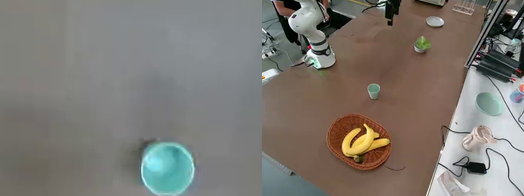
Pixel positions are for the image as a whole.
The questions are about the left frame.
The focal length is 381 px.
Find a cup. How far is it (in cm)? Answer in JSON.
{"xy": [167, 168], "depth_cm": 61.8}
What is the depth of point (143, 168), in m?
0.613
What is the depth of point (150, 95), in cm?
61.5
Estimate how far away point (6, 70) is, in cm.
62.3
